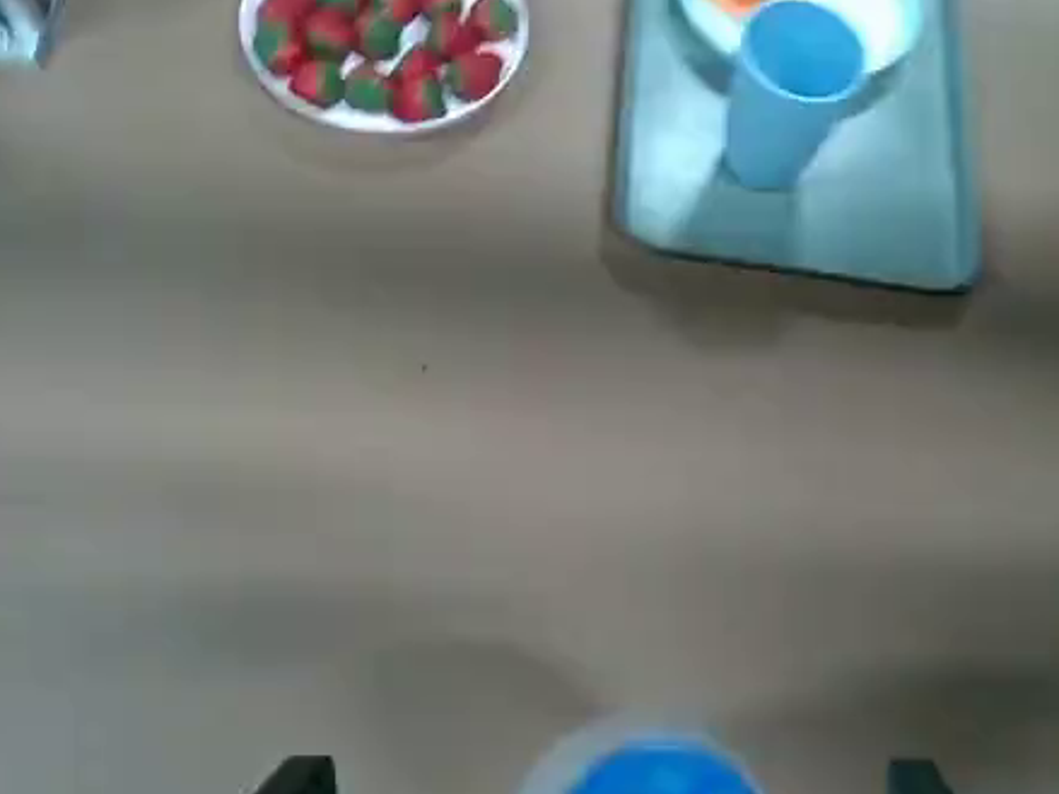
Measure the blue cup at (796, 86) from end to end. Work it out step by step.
Actual size ≈ 11.2 cm
Edge pixels: (776, 187), (813, 2)
Size in pixels = √((813 − 776)² + (187 − 2)²) = 189 px
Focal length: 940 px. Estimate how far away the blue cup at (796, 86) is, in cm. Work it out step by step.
Depth = focal length × actual size / size in pixels = 940 × 11.2 / 189 = 55.7 cm
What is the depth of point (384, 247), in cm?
58.4
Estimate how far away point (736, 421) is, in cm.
58.0
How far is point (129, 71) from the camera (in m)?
0.600
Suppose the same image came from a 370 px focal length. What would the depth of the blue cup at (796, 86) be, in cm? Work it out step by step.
Depth = focal length × actual size / size in pixels = 370 × 11.2 / 189 = 21.9 cm
